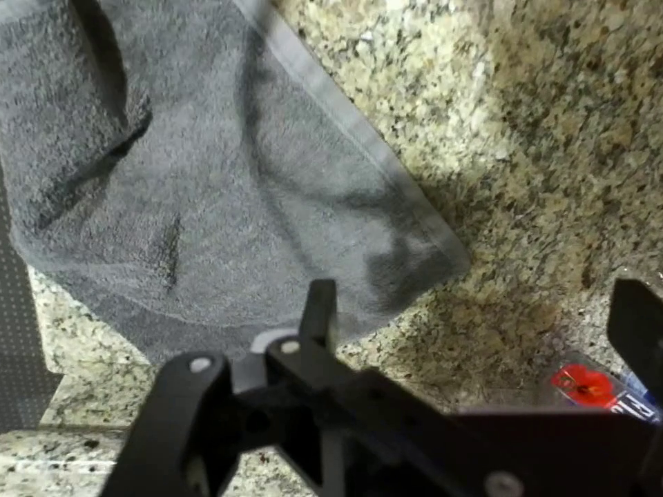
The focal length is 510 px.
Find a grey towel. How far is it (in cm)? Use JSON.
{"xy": [199, 172], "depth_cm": 36.7}
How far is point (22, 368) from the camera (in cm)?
167.2
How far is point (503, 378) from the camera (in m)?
0.576
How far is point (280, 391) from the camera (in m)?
0.113
